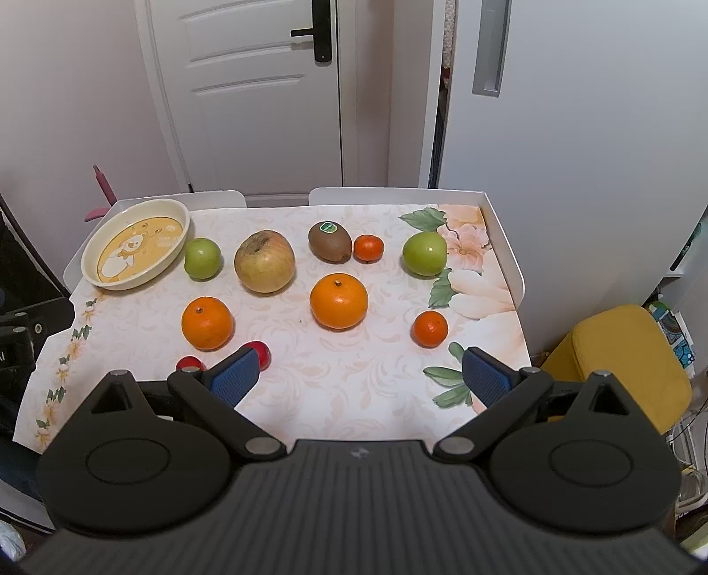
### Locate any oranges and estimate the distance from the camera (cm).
(337, 300), 33.2 cm

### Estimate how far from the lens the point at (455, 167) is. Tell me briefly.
The z-distance from the camera to the point at (455, 167) is 53.3 cm.

